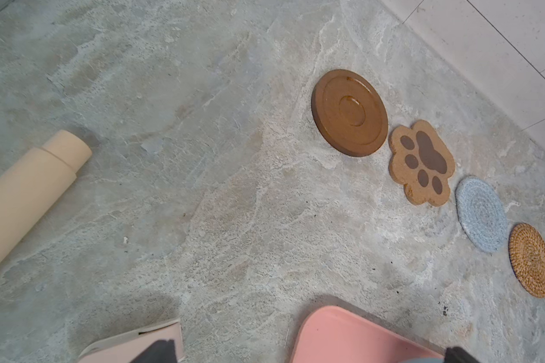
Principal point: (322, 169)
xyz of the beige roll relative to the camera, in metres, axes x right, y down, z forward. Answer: (-0.188, 0.007, 0.189)
